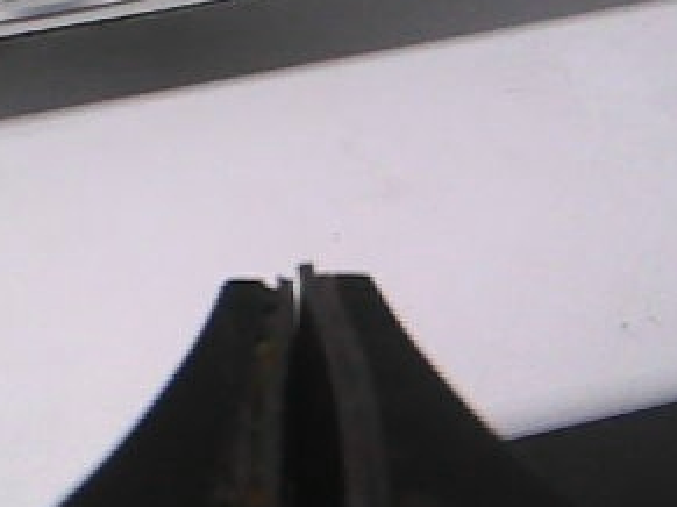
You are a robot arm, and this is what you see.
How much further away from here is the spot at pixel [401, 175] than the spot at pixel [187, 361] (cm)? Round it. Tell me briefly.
32 cm.

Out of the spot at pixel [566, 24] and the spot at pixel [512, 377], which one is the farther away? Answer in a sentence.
I think the spot at pixel [566, 24].

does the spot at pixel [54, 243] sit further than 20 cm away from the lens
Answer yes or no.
yes

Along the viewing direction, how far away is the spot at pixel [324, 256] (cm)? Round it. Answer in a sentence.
It's roughly 40 cm from the lens.

